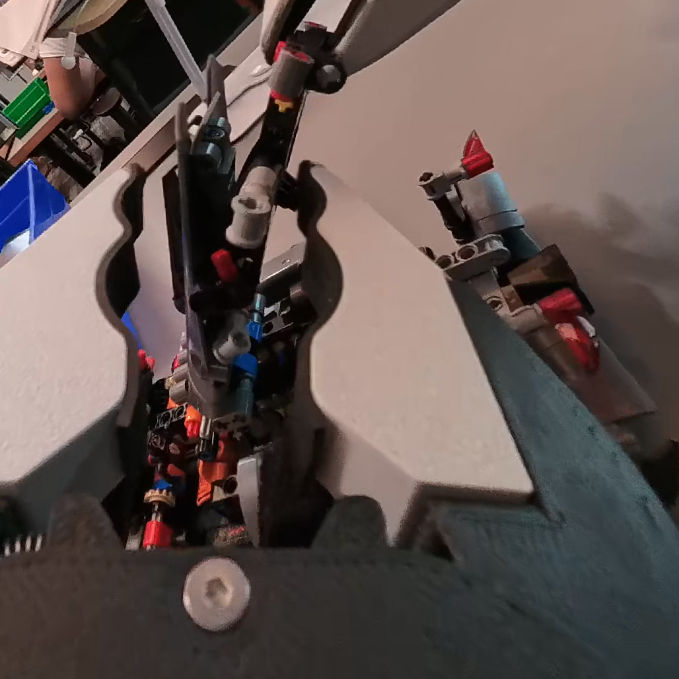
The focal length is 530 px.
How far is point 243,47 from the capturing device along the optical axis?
614 millimetres

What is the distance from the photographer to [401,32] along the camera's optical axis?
12.3 centimetres

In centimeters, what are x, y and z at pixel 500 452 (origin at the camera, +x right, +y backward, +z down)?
(1.8, -7.6, 1.2)

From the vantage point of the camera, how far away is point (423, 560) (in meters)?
0.06

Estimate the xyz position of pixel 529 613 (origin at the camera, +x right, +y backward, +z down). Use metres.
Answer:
(0.015, -0.059, 0.023)

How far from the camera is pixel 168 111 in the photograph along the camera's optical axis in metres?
0.64

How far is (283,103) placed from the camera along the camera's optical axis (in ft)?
0.36

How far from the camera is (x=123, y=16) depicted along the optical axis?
1077mm

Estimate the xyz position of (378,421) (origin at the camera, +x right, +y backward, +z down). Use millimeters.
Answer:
(4, -75, 9)

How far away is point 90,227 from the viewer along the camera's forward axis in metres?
0.10

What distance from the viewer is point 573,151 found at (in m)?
0.24

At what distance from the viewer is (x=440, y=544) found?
0.07 meters
